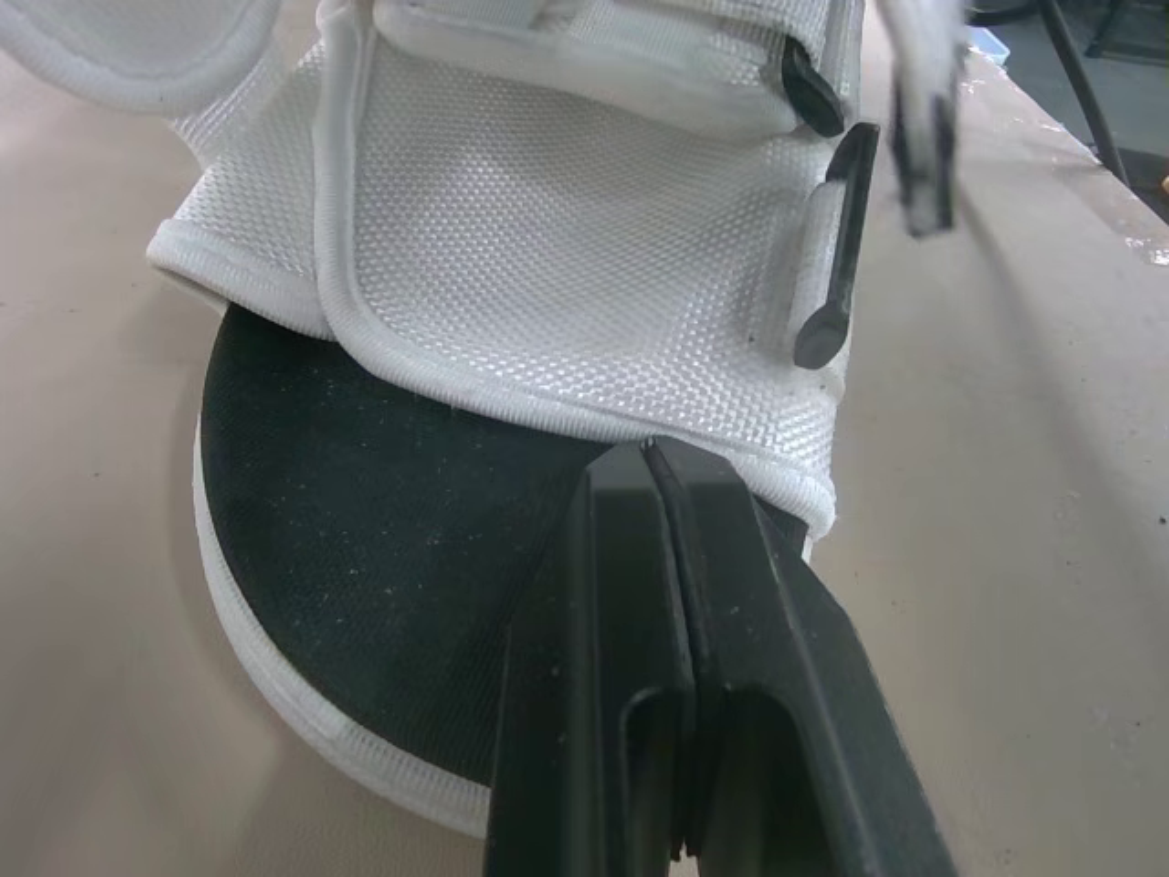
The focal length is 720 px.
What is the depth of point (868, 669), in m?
0.061
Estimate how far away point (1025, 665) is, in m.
0.113
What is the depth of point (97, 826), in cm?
8.3
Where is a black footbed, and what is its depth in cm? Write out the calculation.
Location: (346, 530)
Edges: (307, 681), (414, 395)
Apparent size = sqrt((414 - 307)^2 + (681 - 395)^2) = 305 px
Actual size: about 4.2 cm
Depth = focal length * actual size / apparent size = 720 * 4.2 / 305 = 9.9 cm
